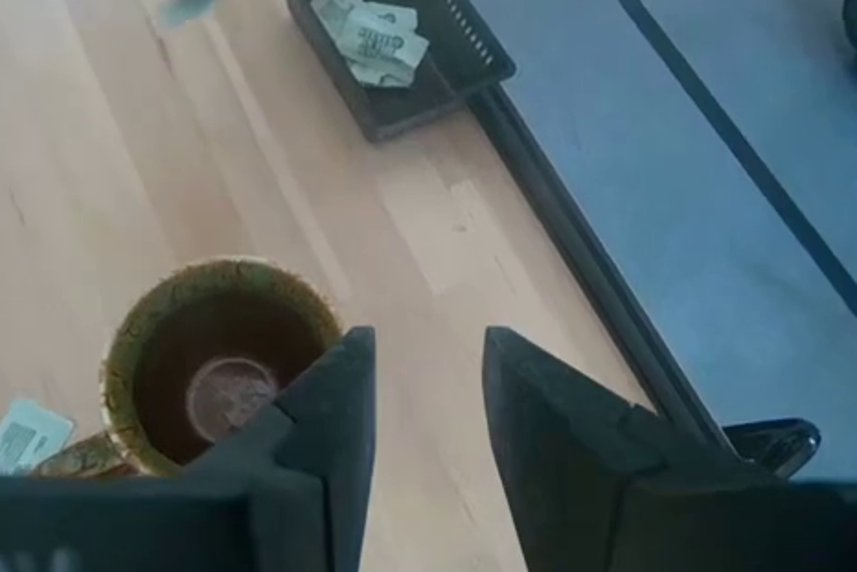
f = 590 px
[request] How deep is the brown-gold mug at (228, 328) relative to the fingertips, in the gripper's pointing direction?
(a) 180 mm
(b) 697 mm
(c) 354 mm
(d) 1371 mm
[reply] (a)
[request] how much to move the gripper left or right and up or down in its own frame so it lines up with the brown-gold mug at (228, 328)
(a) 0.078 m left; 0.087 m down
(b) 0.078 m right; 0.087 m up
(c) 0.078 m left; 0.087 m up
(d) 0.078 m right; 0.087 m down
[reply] (a)
